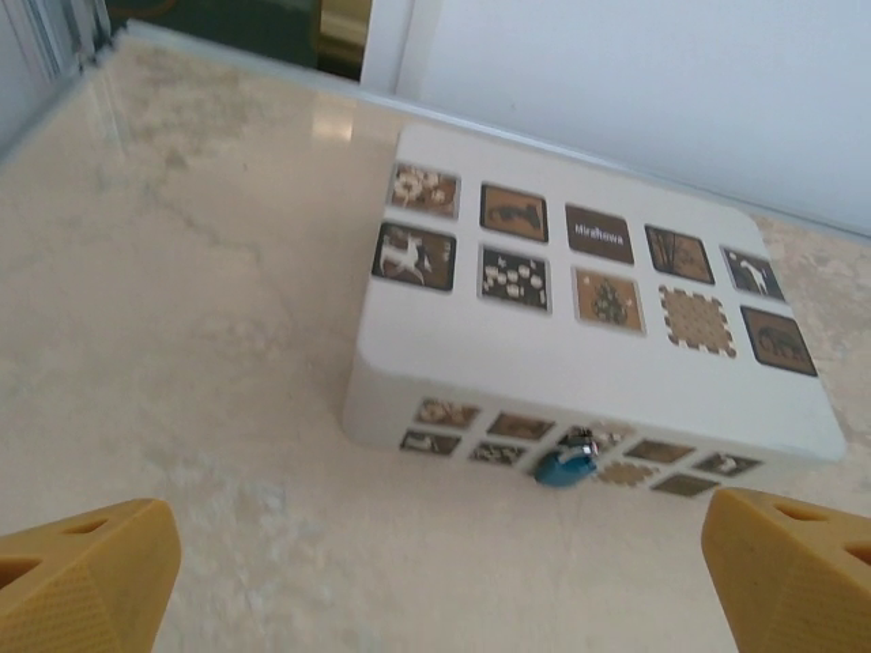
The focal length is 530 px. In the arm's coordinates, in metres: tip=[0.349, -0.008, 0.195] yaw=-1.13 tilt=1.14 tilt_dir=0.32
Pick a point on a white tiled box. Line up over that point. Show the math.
White tiled box: pixel (551, 295)
Where the gripper would land: (333, 647)
Gap right in the image ≈ 0.083 m
Gap up in the image ≈ 0.145 m
Image right, in the arm's axes = (cos(yaw), sin(yaw)) = (cos(-1.13), sin(-1.13)) = (0.427, -0.904)
Image up, in the arm's axes = (-sin(yaw), cos(yaw)) = (0.904, 0.427)
Move = gap right × image right + gap up × image up = 0.083 × (0.427, -0.904) + 0.145 × (0.904, 0.427) = (0.167, -0.013) m
Goal = tip + move = (0.349, -0.008) + (0.167, -0.013) = (0.516, -0.021) m
Distance to move = √(0.167² + (-0.013)²) = 0.168 m
Lined up before the move (within 0.02 m)? 0.168 ≥ 0.02, so no
